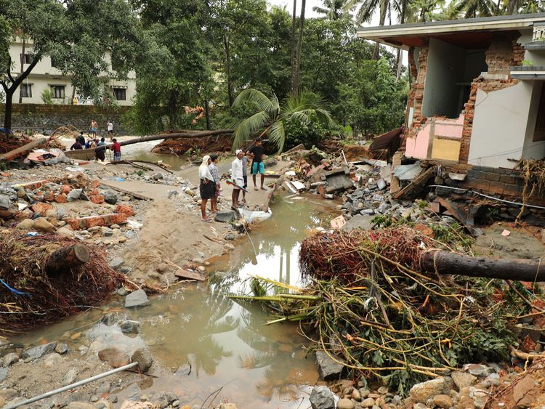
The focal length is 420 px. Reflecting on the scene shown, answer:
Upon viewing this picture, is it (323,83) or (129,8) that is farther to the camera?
(323,83)

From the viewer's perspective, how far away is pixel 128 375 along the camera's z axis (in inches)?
184

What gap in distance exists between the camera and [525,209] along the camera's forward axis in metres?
8.95

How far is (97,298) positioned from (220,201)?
17.5 ft

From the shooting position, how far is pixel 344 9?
29.7 m

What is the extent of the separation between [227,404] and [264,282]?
2.43 m

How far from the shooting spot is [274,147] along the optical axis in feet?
62.4

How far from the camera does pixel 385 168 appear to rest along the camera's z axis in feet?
44.5

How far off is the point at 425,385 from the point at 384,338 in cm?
82

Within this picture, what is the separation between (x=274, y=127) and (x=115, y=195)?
994cm

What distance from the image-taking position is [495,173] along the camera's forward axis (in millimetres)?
9523

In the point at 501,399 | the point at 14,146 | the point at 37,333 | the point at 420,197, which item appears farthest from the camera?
the point at 14,146

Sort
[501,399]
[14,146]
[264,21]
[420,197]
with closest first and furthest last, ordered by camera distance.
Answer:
1. [501,399]
2. [420,197]
3. [14,146]
4. [264,21]

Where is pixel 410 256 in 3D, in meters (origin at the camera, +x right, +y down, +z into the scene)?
(1.69, 0.63, 5.15)

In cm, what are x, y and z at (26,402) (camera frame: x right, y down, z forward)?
(-227, 182, 389)

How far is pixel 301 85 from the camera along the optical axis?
22516mm

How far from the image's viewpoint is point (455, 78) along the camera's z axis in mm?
12312

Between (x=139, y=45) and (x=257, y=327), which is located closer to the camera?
(x=257, y=327)

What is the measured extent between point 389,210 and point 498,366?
20.9ft

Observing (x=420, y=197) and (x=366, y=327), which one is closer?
(x=366, y=327)

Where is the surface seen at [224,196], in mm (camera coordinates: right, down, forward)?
(-1361, -225, 11891)

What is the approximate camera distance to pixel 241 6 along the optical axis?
69.2 ft

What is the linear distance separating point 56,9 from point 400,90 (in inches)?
634
